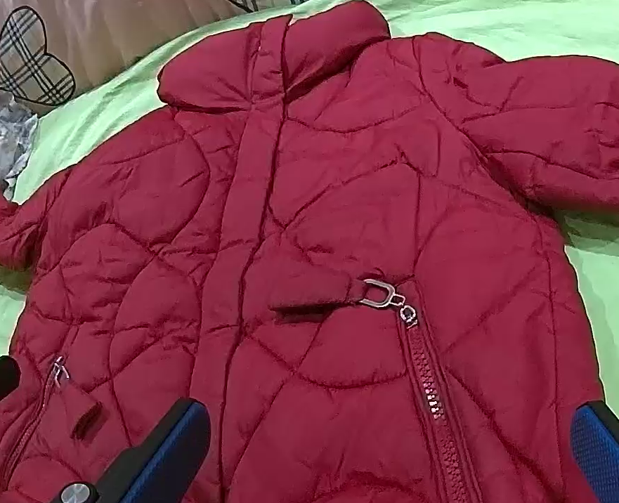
Let me check the distance from the point at (572,374) to the point at (159,393). I need it in centimeters.
23
Compared with the point at (572,374), is the point at (277,88) farther from the camera? Yes or no?
yes
Give me the depth of the point at (582,501). I need it in centimeters.
12
is the point at (270,48) more distant from the lens than the point at (159,393)
Yes or no?
yes
how far away is the point at (563,117) from the camera in this shot
I need it in centimeters.
24
Tell me how far into the scene the point at (466,185) sits, measured from the camera. I need it in centimeters.
25
Please compute the straight-line distance between the point at (277,88) and the point at (466,185). I need it in centimeters.
23
